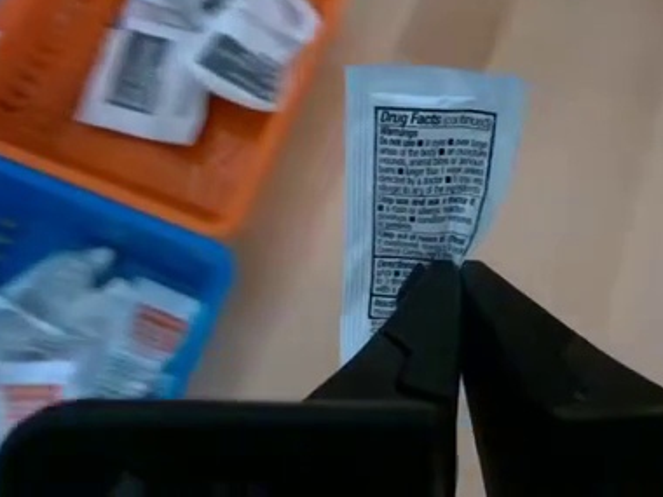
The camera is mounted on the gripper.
Q: If this photo were rotated a quarter turn anticlockwise, which part would the white packet @ (145,102) end up in, top or bottom?
1. top
2. bottom
A: 2
Q: Which way must the camera pan, left or right, for the orange bin @ (192,183) to arrive at the middle of the frame?
1. left
2. right
A: 1
